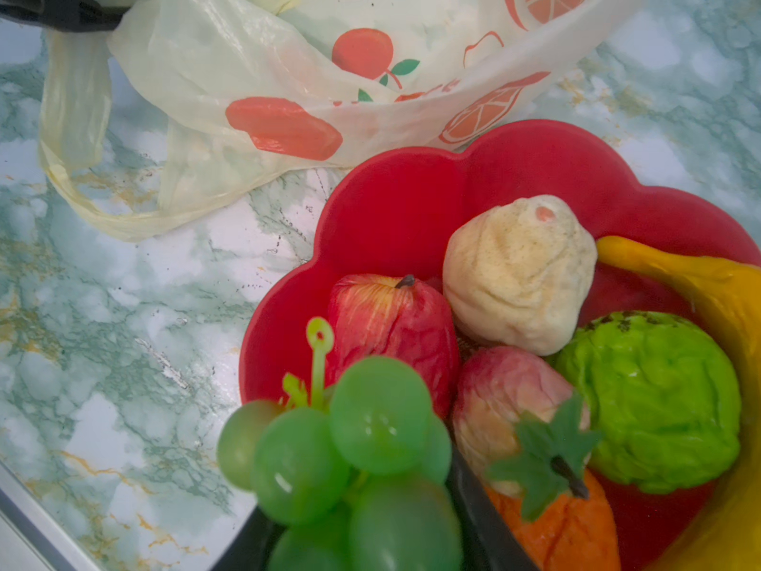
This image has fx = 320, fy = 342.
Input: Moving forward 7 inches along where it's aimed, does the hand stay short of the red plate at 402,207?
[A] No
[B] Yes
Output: A
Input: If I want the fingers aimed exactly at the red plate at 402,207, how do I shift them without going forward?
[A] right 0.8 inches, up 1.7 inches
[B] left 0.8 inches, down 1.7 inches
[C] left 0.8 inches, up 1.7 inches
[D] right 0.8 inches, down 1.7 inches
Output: A
